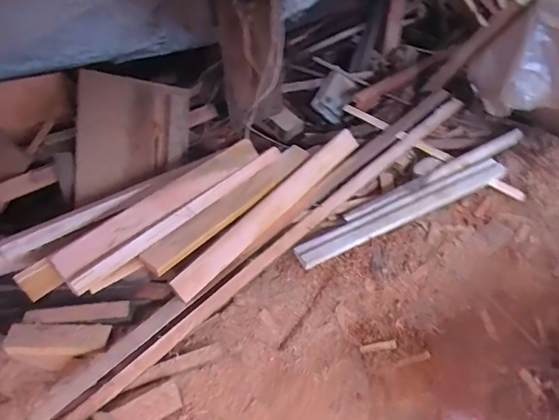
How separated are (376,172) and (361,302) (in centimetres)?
65.2

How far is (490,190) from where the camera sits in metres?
1.802

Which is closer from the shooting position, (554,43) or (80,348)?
(80,348)

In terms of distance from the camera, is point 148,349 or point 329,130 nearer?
point 148,349

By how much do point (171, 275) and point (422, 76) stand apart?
1795mm

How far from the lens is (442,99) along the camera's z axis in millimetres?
2171

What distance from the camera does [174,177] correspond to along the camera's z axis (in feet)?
4.934

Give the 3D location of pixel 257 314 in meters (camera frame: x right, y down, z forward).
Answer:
(-0.079, 0.380, 1.486)

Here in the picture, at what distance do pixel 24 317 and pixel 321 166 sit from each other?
124.7 centimetres

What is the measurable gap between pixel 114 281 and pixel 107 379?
0.308m

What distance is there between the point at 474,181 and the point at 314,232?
77.8 cm

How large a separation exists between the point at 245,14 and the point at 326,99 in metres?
0.734

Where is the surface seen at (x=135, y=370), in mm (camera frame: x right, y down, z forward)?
(-465, 517, 1324)

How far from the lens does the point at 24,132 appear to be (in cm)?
169.2

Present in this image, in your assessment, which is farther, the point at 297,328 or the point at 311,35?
the point at 311,35

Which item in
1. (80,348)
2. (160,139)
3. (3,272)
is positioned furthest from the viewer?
(160,139)

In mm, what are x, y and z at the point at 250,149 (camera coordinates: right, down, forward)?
(-117, -245, 1656)

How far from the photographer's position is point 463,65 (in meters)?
2.155

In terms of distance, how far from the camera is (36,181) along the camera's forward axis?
1471 mm

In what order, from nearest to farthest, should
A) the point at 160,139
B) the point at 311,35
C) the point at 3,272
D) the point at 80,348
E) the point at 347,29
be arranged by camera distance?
the point at 3,272, the point at 80,348, the point at 160,139, the point at 311,35, the point at 347,29

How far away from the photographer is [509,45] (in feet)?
6.031

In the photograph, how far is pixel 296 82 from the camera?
80.79 inches

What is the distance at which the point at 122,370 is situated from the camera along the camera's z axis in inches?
51.78
